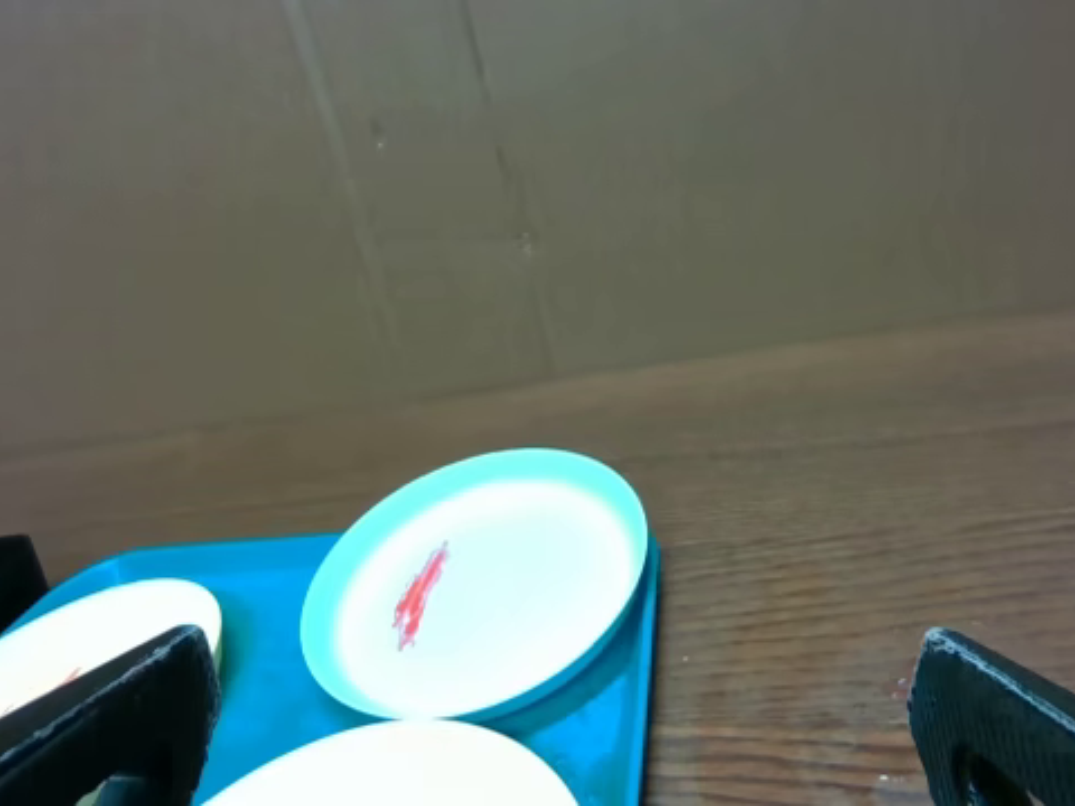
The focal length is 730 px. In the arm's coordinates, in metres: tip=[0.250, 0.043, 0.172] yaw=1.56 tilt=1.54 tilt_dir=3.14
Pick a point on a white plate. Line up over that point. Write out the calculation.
White plate: pixel (388, 769)
Spot straight below the gripper: below the picture
Offset right in the picture ~ -0.112 m
Offset up in the picture ~ 0.127 m
Picture right, in the arm's axes = (cos(yaw), sin(yaw)) = (cos(1.56), sin(1.56)) = (0.011, 1.000)
Picture up, in the arm's axes = (-sin(yaw), cos(yaw)) = (-1.000, 0.011)
Move = offset right * picture right + offset up * picture up = -0.112 * (0.011, 1.000) + 0.127 * (-1.000, 0.011) = (-0.128, -0.111) m
Target = tip + move = (0.250, 0.043) + (-0.128, -0.111) = (0.122, -0.068) m
Length of the move = sqrt((-0.128)**2 + (-0.111)**2) = 0.169 m
Already lined up (within 0.02 m)? 0.169 >= 0.02, so no
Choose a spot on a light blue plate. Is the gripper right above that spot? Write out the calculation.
Light blue plate: pixel (478, 580)
Spot straight below the gripper: below the picture
Offset right in the picture ~ -0.090 m
Offset up in the picture ~ 0.242 m
Picture right, in the arm's axes = (cos(yaw), sin(yaw)) = (cos(1.56), sin(1.56)) = (0.011, 1.000)
Picture up, in the arm's axes = (-sin(yaw), cos(yaw)) = (-1.000, 0.011)
Move = offset right * picture right + offset up * picture up = -0.090 * (0.011, 1.000) + 0.242 * (-1.000, 0.011) = (-0.243, -0.087) m
Target = tip + move = (0.250, 0.043) + (-0.243, -0.087) = (0.007, -0.044) m
Length of the move = sqrt((-0.243)**2 + (-0.087)**2) = 0.258 m
Lined up (within 0.02 m)? 0.258 >= 0.02, so no
